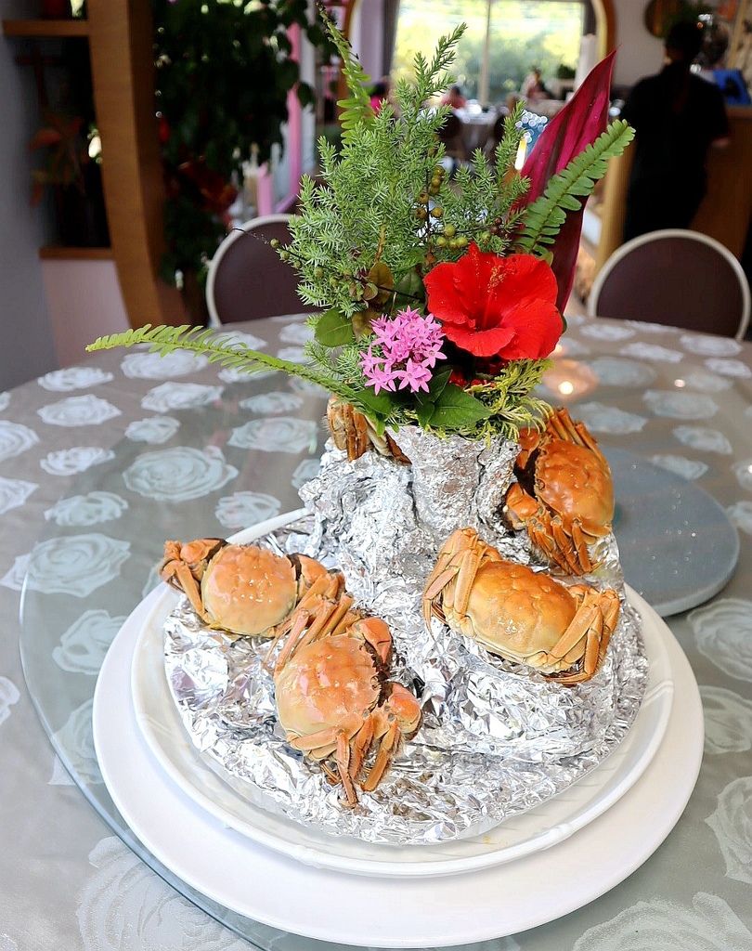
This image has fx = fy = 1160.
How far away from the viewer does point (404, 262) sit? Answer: 29.4 inches
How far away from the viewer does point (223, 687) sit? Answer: 32.1 inches
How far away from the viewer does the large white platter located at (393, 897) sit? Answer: 27.9 inches
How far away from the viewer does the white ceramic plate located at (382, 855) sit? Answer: 28.5 inches
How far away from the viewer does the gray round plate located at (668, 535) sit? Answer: 42.8 inches
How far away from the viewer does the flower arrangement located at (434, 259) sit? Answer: 29.8 inches
